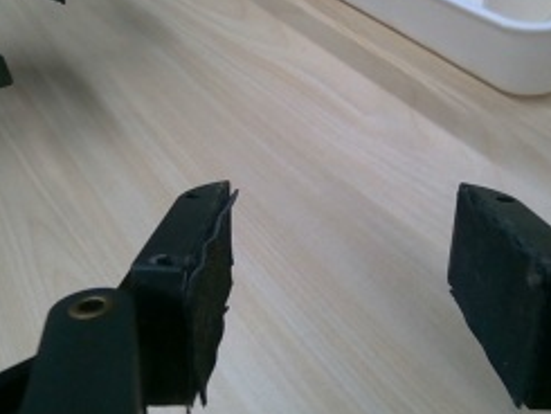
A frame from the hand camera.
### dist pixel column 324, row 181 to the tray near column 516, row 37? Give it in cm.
~9.6 cm

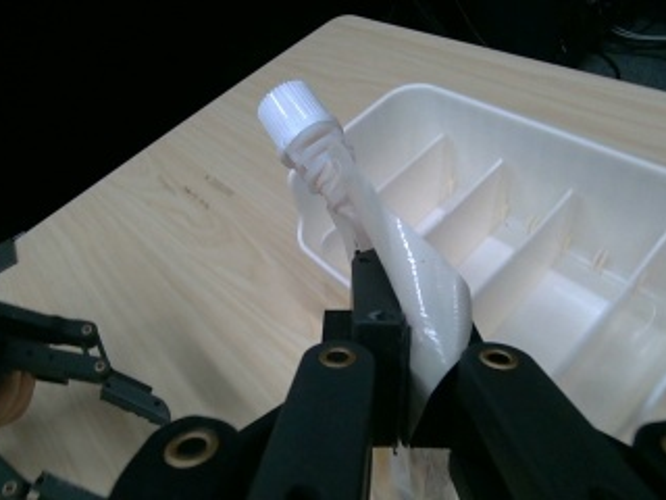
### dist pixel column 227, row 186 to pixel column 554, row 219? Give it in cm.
~30.6 cm

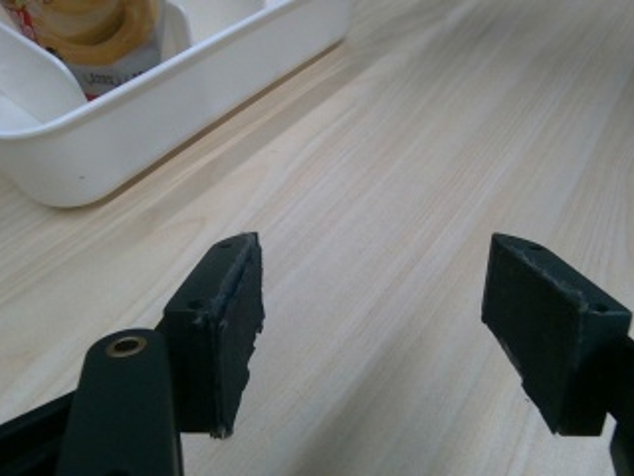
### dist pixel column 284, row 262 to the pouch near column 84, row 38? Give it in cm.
~13.0 cm

